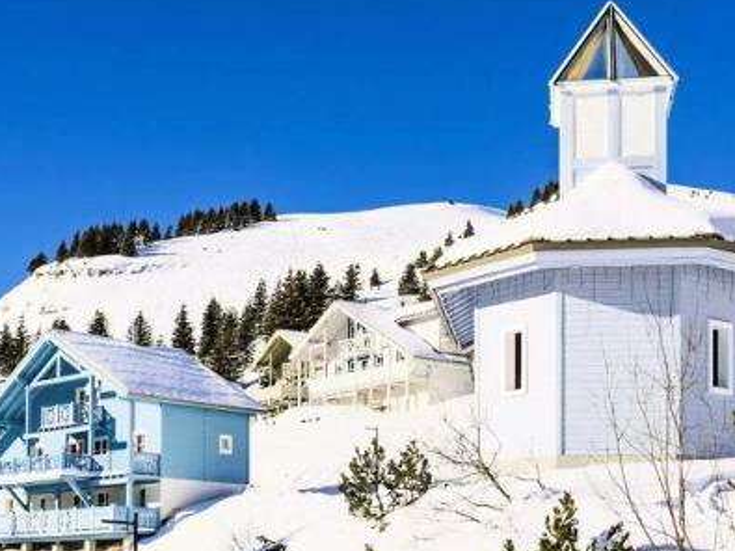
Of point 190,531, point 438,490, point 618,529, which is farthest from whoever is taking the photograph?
point 190,531

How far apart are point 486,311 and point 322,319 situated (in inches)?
1862

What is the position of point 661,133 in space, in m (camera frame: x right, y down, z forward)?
(5.51, -2.67, 26.59)

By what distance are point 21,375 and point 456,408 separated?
51.7 feet

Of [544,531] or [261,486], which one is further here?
[261,486]

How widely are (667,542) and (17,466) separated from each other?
104 feet

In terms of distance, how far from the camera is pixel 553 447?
74.9 ft

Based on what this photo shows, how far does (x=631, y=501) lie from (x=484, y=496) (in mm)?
3192

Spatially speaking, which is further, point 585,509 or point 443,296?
point 443,296

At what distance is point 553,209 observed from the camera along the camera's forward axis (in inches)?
952

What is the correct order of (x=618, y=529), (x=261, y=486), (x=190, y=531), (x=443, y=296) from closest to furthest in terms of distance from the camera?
(x=618, y=529)
(x=443, y=296)
(x=190, y=531)
(x=261, y=486)

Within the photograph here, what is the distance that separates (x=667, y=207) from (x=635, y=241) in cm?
143

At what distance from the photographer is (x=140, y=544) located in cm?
3979

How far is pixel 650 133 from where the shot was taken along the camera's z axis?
87.3 ft

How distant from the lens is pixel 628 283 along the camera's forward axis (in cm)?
2297

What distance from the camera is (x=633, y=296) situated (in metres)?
22.9

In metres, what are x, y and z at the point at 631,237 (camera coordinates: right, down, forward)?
(4.24, -0.61, 22.68)

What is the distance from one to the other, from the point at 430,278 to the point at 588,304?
130 inches

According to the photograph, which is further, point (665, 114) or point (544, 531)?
point (665, 114)

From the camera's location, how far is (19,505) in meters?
47.3

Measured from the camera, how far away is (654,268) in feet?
75.4

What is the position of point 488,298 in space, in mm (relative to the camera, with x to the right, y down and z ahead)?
(2115, 409, 24614)

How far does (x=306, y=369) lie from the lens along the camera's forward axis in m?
75.0
